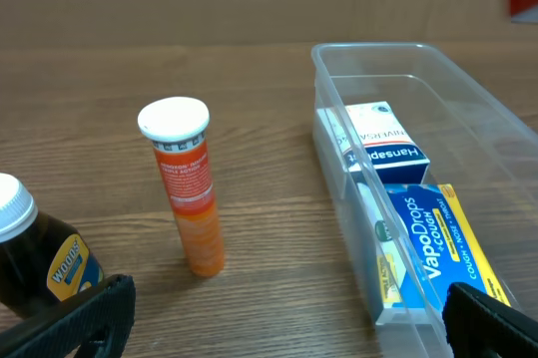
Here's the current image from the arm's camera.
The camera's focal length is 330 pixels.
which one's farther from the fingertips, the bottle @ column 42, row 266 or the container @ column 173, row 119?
The bottle
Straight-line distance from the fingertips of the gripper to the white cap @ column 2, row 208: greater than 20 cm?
Nope
